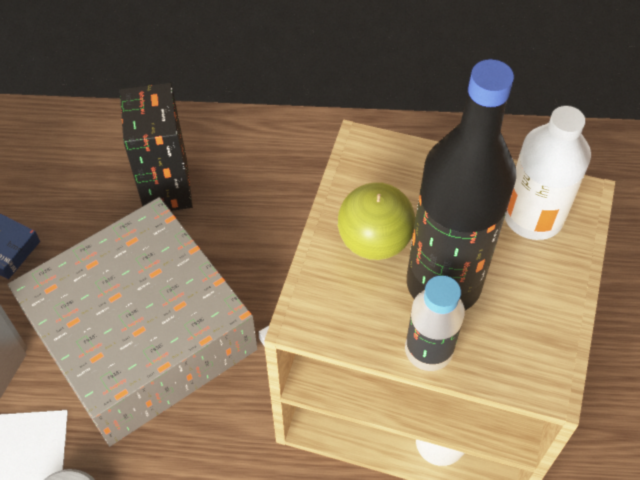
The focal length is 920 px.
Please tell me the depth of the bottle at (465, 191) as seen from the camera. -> 0.727 metres
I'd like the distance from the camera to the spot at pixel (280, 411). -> 1.028 metres
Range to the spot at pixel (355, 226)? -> 0.878 metres
